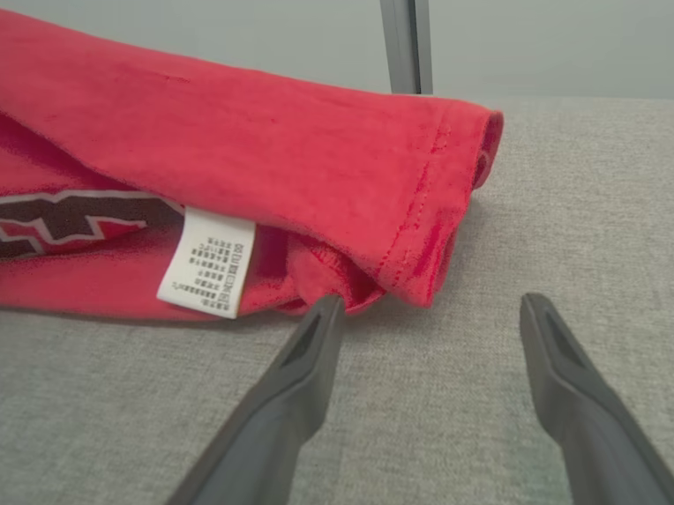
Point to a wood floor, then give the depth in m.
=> I can't find the wood floor in this picture.
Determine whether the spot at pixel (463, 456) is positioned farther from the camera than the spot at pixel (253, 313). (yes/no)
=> no
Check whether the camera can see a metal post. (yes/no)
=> yes
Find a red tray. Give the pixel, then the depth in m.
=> I don't see the red tray anywhere in the frame.
